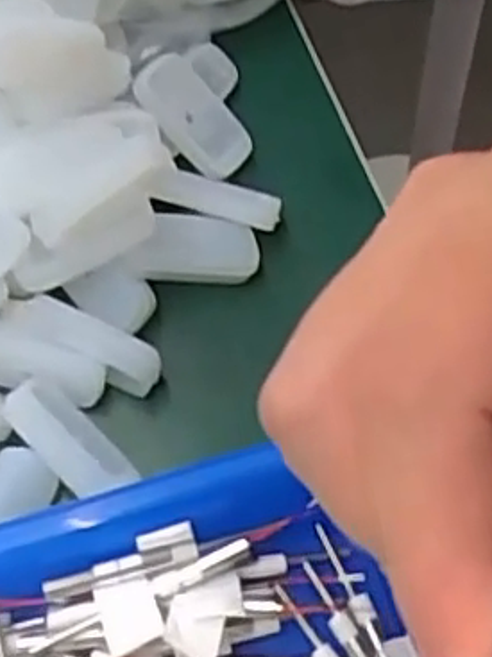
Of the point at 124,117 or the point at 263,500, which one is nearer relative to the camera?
the point at 263,500

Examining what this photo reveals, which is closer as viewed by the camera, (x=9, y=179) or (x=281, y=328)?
(x=9, y=179)

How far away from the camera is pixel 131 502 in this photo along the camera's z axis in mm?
264

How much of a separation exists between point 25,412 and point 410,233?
0.491 ft

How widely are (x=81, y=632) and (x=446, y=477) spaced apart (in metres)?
0.155

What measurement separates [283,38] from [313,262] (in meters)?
0.079

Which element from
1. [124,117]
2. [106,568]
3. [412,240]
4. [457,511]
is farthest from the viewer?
[124,117]

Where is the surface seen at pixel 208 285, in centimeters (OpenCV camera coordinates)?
(-1.1, -1.3, 31.1)

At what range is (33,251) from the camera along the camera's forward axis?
282 millimetres

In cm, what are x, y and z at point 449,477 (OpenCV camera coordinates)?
(2.7, 1.9, 13.6)

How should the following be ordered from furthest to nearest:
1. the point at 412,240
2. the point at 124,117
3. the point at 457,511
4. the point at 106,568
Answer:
the point at 124,117
the point at 106,568
the point at 412,240
the point at 457,511

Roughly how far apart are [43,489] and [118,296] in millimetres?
59

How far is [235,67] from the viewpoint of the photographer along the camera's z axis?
33.6cm

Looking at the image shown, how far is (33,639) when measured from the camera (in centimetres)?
26.2

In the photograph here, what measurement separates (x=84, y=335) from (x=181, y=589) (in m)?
0.075

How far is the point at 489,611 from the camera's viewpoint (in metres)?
0.137

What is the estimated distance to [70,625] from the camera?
0.262 meters

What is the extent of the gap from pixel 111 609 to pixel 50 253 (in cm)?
9.5

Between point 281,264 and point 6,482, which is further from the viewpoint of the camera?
point 281,264

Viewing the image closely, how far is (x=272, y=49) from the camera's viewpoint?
33.8cm

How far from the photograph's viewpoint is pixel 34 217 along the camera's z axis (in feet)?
0.926

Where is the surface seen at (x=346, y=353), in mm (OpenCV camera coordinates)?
(14, 3, 149)

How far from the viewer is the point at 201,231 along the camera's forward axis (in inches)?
12.10
